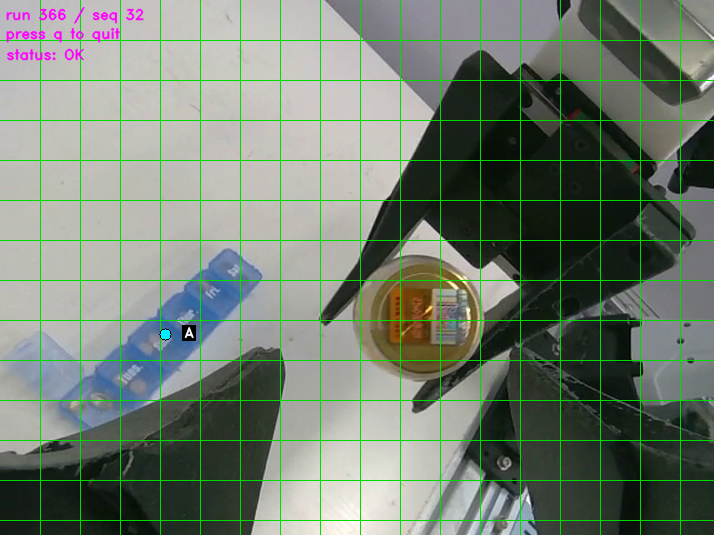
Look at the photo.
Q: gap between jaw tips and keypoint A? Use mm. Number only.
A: 260
